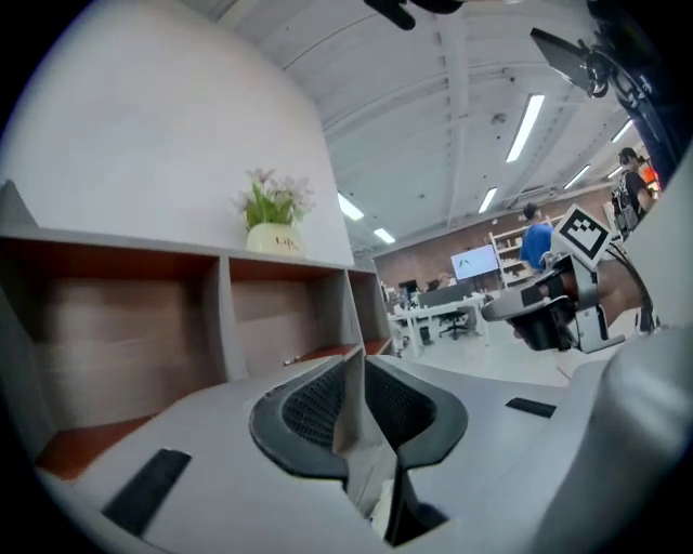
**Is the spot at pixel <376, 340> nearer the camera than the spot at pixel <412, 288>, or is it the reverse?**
spot at pixel <376, 340>

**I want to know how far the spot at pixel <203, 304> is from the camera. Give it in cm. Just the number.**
21.7

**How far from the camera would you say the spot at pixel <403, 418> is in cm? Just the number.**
6.7

